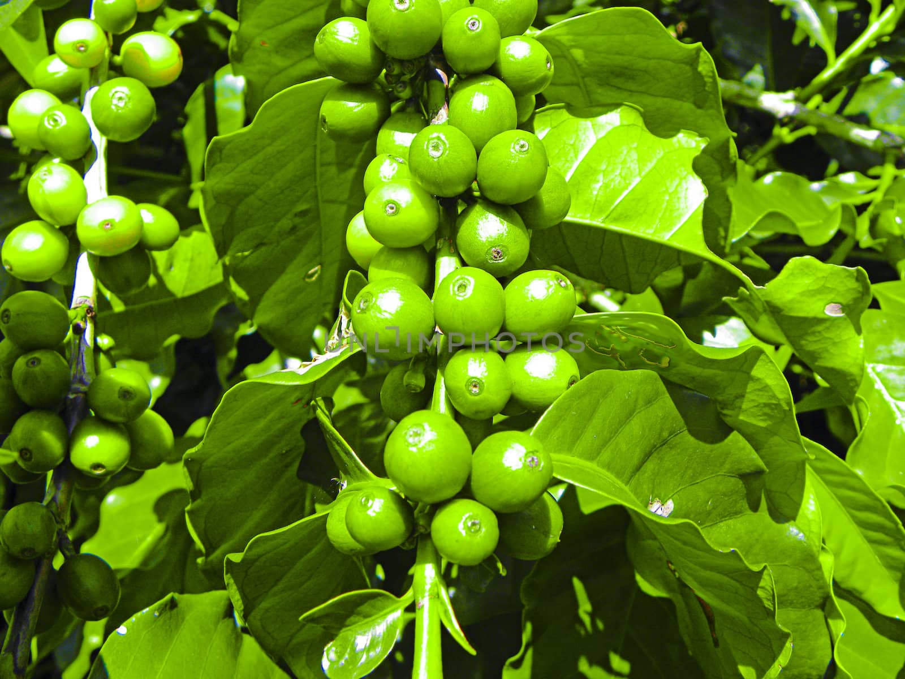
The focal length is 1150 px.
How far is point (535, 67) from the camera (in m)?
0.215
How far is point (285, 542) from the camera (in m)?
0.207
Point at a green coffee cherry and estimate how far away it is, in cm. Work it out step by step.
Location: (509, 471)
Opposite edges: (478, 501), (541, 443)
Size in the image = √((541 - 478)² + (501 - 443)²) = 86 px
True size ≈ 1.4 cm
Distance from the camera = focal length × true size / size in the image = 1150 × 1.4 / 86 = 18.7 cm
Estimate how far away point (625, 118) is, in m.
0.245
